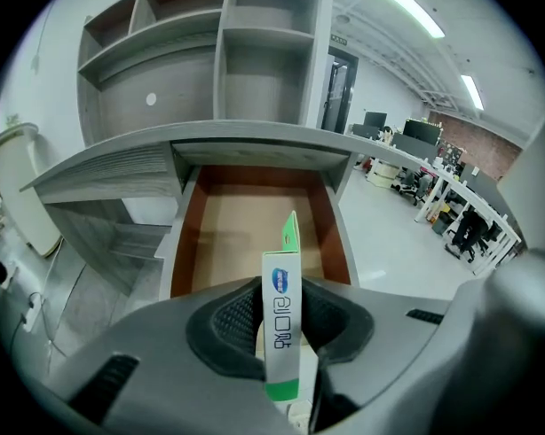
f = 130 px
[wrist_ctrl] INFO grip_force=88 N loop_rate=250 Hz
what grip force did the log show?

88 N

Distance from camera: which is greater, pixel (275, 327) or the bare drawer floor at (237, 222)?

The bare drawer floor at (237, 222) is deeper.

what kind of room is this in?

an office or lab space

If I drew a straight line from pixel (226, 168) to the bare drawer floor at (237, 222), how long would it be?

Somewhere around 90 mm.

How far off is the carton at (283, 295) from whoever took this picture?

It's roughly 78 mm from the lens.

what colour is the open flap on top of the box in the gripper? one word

Green

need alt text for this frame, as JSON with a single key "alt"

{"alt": "A gripper holds a slim white and green box in front of an open, empty drawer in a grey wooden desk."}

